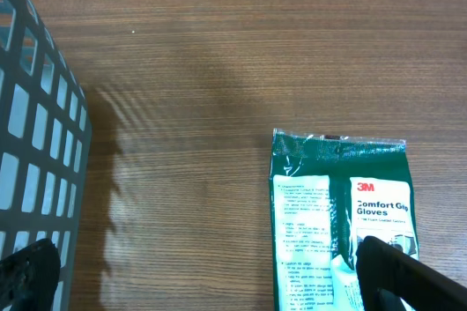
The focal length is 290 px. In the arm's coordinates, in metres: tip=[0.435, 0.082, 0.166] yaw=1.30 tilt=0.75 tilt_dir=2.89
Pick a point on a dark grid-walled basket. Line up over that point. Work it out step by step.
Dark grid-walled basket: pixel (9, 122)
Where the gripper would land: (210, 244)
Error right in the picture ≈ -0.101 m
Error up in the picture ≈ 0.060 m
Picture right, in the arm's axes = (cos(yaw), sin(yaw)) = (cos(1.30), sin(1.30)) = (0.267, 0.964)
Picture up, in the arm's axes = (-sin(yaw), cos(yaw)) = (-0.964, 0.267)
Move = error right · picture right + error up · picture up = -0.101 · (0.267, 0.964) + 0.060 · (-0.964, 0.267) = (-0.085, -0.081) m
Goal = tip + move = (0.435, 0.082) + (-0.085, -0.081) = (0.350, 0.001) m
Distance to move = √((-0.085)² + (-0.081)²) = 0.117 m
Lined up already (within 0.02 m)? 0.117 ≥ 0.02, so no
